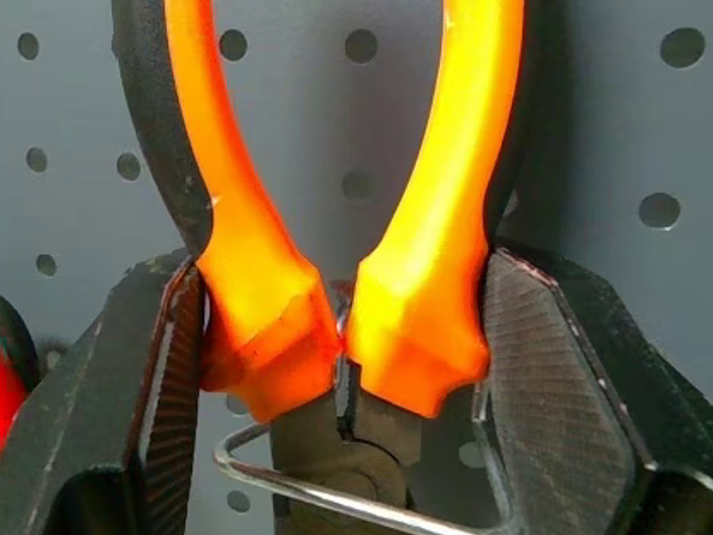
Q: Of point column 299, row 367 and point column 167, row 398, which lies nearer to the camera?
A: point column 167, row 398
Q: closer one? point column 571, row 124 / point column 358, row 389
A: point column 358, row 389
Q: Point column 401, row 31: less than 70 mm from camera? (yes/no)
A: no
Q: How far back from the lens is point column 555, row 179?
A: 122 mm
